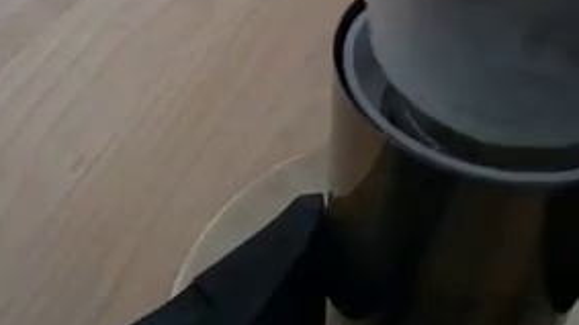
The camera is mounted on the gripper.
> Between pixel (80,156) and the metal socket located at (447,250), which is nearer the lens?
metal socket located at (447,250)
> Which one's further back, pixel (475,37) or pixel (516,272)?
pixel (516,272)
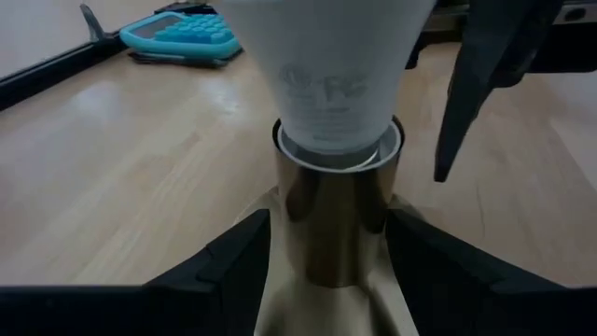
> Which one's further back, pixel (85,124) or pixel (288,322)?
pixel (85,124)
